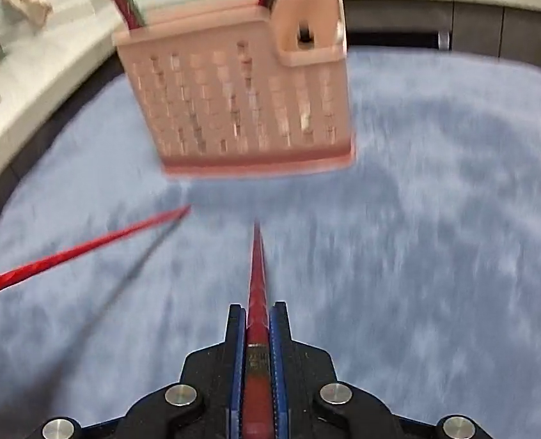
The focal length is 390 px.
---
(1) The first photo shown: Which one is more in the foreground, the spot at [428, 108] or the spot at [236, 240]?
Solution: The spot at [236, 240]
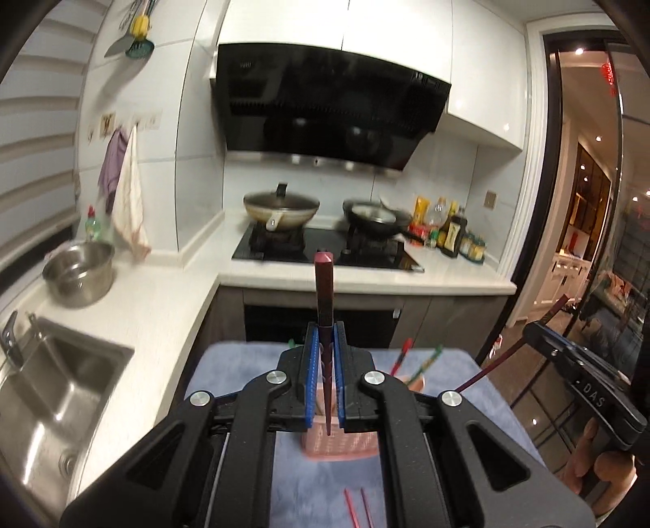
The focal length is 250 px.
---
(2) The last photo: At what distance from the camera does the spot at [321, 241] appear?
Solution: 1115 millimeters
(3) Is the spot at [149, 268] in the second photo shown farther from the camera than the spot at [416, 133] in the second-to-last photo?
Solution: Yes
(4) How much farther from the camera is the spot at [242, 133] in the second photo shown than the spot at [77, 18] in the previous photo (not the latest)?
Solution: 181 millimeters
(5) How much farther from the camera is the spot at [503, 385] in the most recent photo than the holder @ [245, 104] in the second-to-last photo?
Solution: 1043 millimeters
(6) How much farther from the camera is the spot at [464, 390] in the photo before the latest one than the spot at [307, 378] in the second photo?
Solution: 107 millimeters
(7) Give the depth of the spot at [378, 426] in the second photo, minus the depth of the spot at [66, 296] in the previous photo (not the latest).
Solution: -215 millimeters
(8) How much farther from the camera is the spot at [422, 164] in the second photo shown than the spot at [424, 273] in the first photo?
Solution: 1020 millimeters
